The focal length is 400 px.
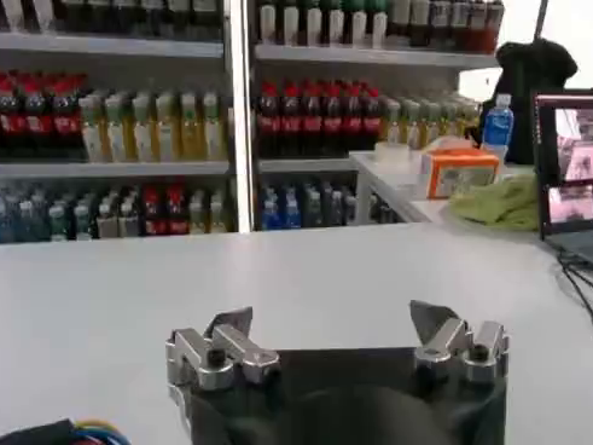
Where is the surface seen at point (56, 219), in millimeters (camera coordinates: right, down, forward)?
(-775, -9, 1340)

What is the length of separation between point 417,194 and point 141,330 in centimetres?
64.3

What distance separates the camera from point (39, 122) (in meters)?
1.242

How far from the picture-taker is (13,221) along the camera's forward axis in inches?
51.95

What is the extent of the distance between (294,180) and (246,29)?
0.614m

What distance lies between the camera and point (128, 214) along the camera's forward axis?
136.3 cm

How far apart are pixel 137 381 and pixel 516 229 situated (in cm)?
62.8

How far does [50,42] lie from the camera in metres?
1.181

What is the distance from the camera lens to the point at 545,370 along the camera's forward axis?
0.360 m

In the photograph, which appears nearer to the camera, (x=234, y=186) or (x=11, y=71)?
(x=234, y=186)

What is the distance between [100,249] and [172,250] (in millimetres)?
99

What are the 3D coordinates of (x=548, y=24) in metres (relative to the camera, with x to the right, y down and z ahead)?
(1.388, -1.086, 2.104)

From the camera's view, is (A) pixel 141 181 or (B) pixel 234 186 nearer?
(B) pixel 234 186

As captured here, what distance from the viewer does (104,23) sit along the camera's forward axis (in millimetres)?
1223

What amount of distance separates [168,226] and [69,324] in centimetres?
99.0

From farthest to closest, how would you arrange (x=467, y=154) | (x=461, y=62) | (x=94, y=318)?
(x=461, y=62) → (x=467, y=154) → (x=94, y=318)

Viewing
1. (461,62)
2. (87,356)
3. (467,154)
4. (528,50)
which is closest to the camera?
(87,356)

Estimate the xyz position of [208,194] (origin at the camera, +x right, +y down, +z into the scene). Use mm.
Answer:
(-327, -105, 1525)

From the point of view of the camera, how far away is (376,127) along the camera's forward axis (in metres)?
1.396

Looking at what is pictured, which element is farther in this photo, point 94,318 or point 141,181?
point 141,181

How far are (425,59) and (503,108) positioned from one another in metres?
0.510

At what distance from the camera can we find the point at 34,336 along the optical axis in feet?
1.341

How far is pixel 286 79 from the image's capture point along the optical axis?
62.30 inches
